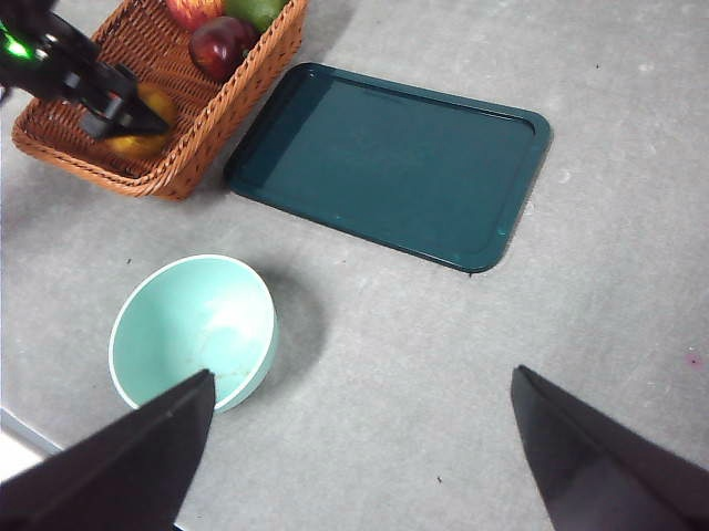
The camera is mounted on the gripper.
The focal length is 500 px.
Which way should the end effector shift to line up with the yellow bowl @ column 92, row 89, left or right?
Yellow bowl not found
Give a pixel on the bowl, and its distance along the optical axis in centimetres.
column 194, row 328, 40.8 cm
